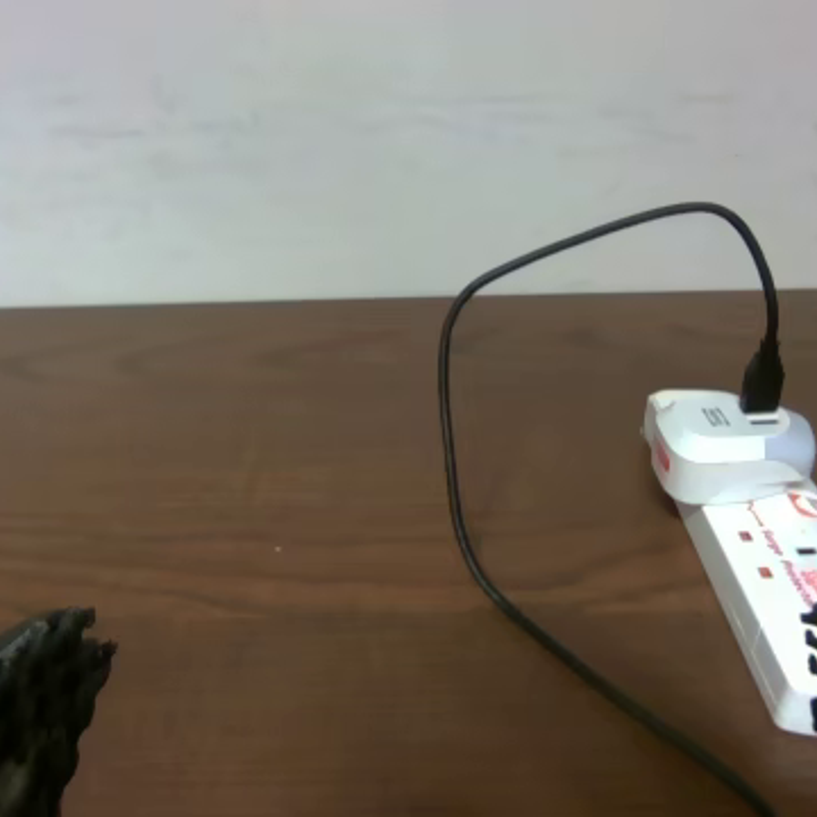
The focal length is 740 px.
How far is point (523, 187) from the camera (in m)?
0.571
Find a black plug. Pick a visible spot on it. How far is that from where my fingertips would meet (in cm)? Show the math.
Where the fingertips would meet: at (438, 675), depth: about 9.5 cm
Black plug: at (761, 386), depth: about 33.9 cm
Forward = object depth - fingertip depth = 33.9 - 9.5 = 24.4 cm
Right of the fingertips: about 14.9 cm
Down from the fingertips: about -4.3 cm
Distance = sqrt(forward^2 + right^2 + down^2) = sqrt(24.4^2 + 14.9^2 + (-4.3)^2) = 28.9 cm
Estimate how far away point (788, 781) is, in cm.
24.5
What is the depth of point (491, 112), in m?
0.544
